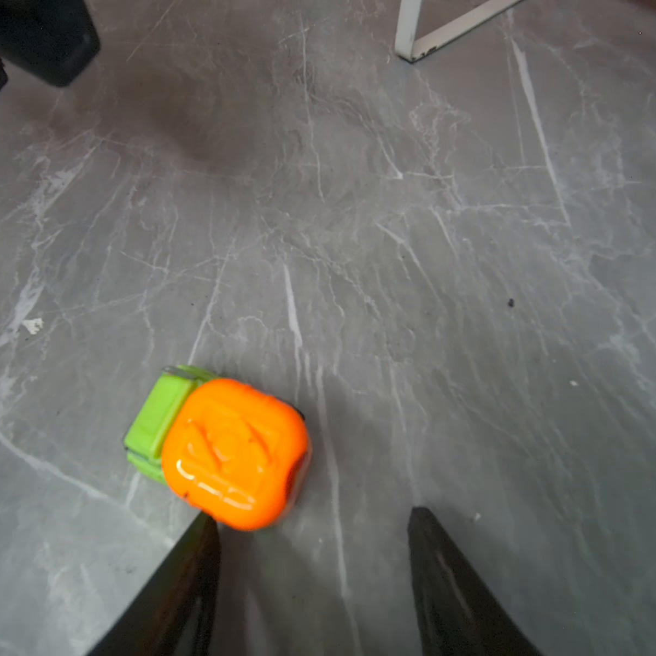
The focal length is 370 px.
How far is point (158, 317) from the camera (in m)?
0.13
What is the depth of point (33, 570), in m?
0.10
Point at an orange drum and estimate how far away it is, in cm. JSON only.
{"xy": [237, 449], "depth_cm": 7.7}
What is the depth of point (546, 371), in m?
0.12
